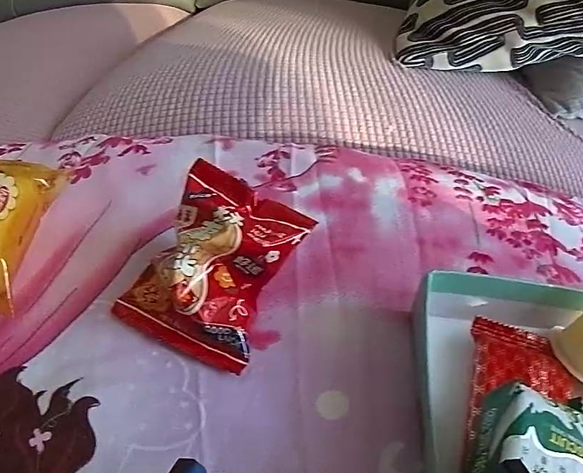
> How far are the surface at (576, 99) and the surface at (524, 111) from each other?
The distance separating the surface at (576, 99) and the surface at (524, 111) is roughly 71 millimetres.
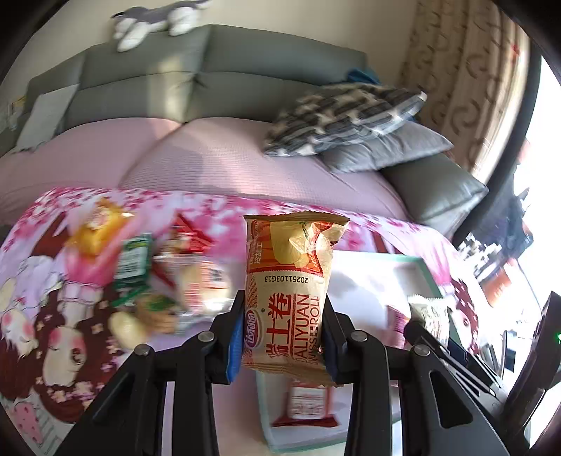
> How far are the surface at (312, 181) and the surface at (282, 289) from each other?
The distance separating the surface at (312, 181) and the surface at (282, 289) is roughly 410 millimetres.
